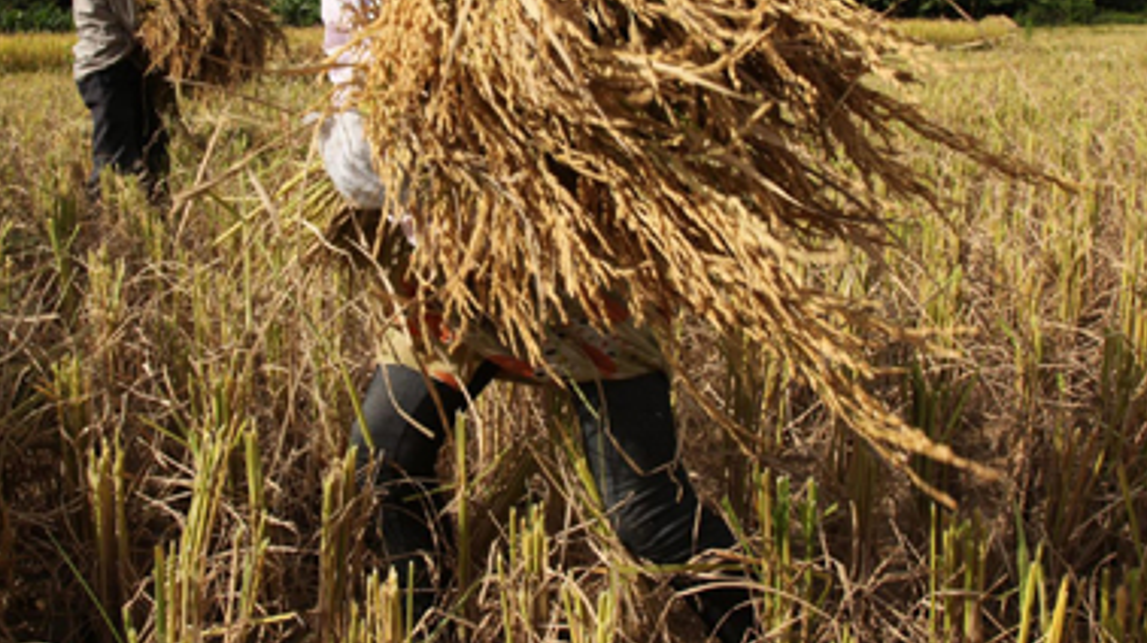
Which one is closer to the lens, the trousers at (611, 462) or the pile of rice straw at (650, 95), in this image? Tell me briefly.
Looks like the pile of rice straw.
Point (778, 168) is how far from the camera? Tell me briefly.
Maybe 1.40 metres.
Is point (717, 468) farther from the camera than point (769, 289), or is it the other way around? Tell me briefly.
point (717, 468)
